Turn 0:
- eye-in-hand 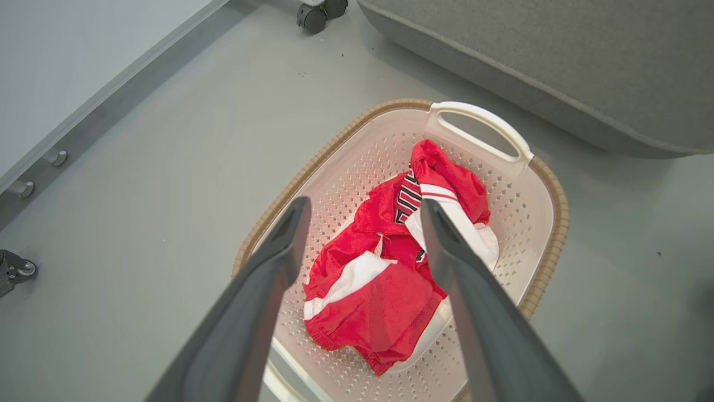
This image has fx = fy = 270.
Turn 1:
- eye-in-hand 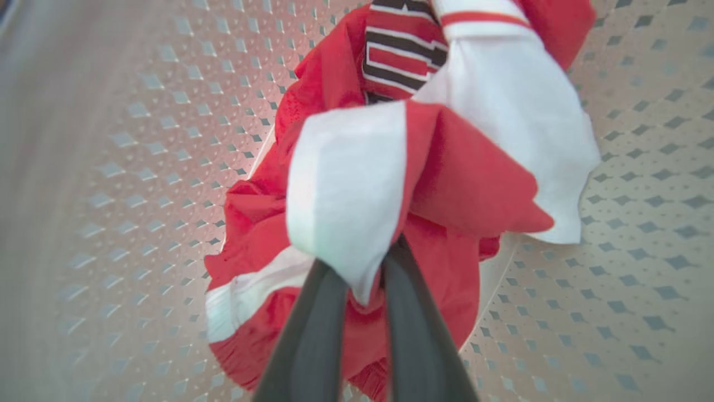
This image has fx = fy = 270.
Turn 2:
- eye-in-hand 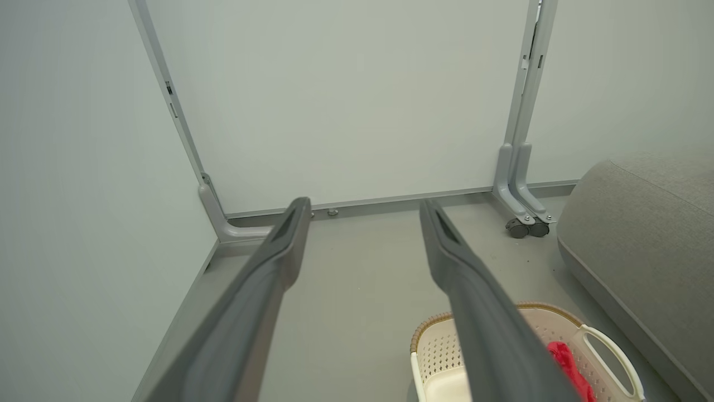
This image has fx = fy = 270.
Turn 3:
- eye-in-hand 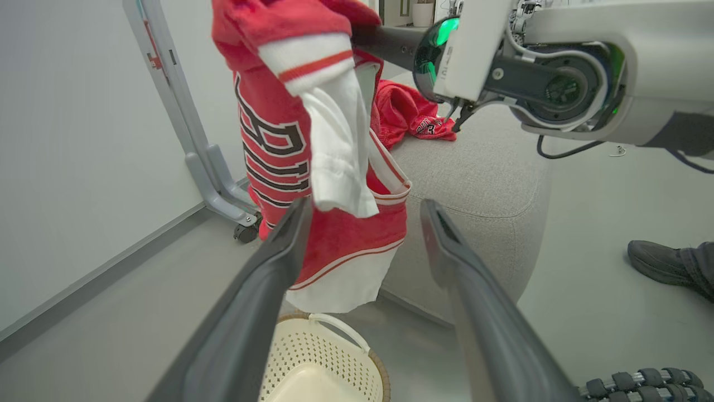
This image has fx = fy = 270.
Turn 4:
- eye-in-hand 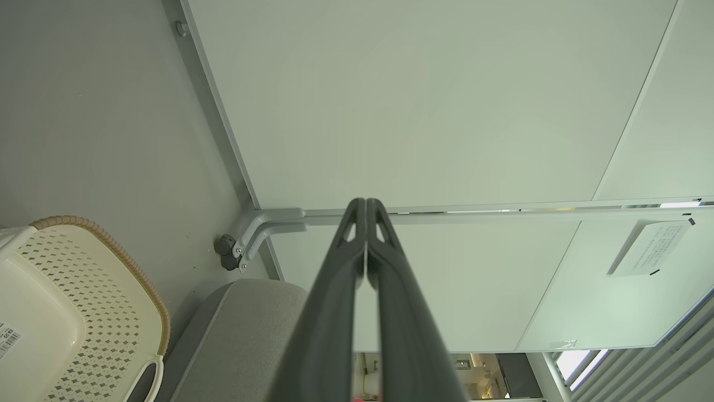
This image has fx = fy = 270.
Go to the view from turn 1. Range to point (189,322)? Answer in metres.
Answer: 0.142 m
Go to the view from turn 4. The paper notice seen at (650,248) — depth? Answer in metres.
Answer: 1.000 m
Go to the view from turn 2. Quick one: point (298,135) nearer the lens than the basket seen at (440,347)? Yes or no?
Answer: no
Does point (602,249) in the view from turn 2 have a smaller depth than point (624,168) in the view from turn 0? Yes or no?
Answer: no
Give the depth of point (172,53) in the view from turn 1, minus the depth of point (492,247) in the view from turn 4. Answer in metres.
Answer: -0.945 m
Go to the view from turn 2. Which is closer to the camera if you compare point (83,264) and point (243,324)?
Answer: point (243,324)
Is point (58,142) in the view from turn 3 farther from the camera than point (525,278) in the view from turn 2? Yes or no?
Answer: no
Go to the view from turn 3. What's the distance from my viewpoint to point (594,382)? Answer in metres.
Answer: 0.342 m
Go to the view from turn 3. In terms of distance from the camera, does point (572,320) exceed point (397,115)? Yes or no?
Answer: yes
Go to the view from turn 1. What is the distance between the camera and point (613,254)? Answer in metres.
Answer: 0.137 m
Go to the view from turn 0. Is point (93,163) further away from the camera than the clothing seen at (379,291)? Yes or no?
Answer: yes
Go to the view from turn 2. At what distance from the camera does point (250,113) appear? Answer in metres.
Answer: 0.759 m
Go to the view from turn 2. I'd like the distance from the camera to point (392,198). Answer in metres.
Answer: 0.947 m
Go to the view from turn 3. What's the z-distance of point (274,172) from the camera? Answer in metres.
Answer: 0.152 m
